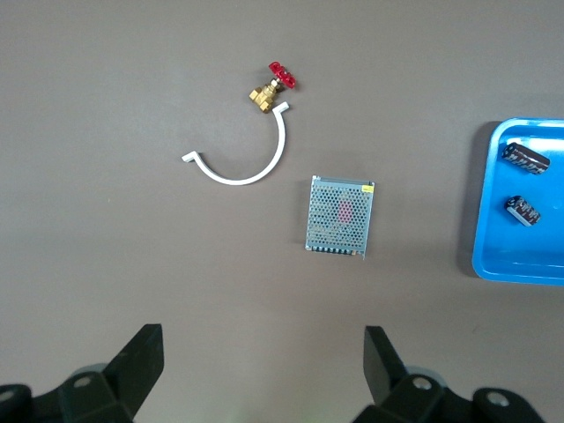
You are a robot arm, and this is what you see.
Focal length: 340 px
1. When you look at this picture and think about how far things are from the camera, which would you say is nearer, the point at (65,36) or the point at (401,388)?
point at (401,388)
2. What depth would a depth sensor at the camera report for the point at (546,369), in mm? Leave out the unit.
614
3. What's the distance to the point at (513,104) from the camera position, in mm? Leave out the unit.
545
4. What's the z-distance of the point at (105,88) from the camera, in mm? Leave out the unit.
587
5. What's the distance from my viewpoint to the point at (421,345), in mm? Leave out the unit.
624
